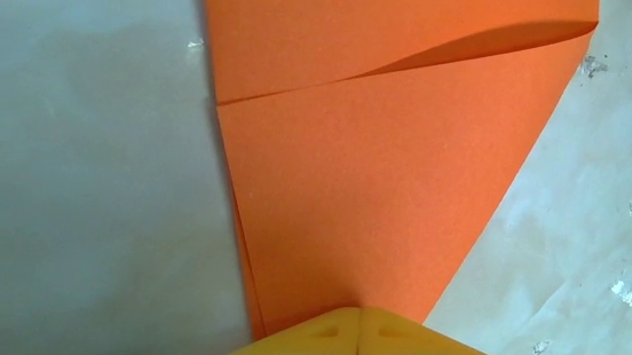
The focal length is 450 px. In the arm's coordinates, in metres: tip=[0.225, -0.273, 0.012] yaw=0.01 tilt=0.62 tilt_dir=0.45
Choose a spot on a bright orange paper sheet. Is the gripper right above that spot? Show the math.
Bright orange paper sheet: pixel (401, 30)
Where the gripper would land: (355, 328)
Offset right in the picture: about 0.009 m
Offset up in the picture: about 0.060 m
Picture right, in the arm's axes = (cos(yaw), sin(yaw)) = (cos(0.01), sin(0.01)) = (1.000, 0.010)
Picture up, in the arm's axes = (-sin(yaw), cos(yaw)) = (-0.010, 1.000)
Move = offset right * picture right + offset up * picture up = 0.009 * (1.000, 0.010) + 0.060 * (-0.010, 1.000) = (0.008, 0.060) m
New position = tip + move = (0.225, -0.273) + (0.008, 0.060) = (0.233, -0.213) m
Length of the move = sqrt(0.008^2 + 0.060^2) = 0.061 m
Lined up (within 0.02 m)? 0.061 >= 0.02, so no
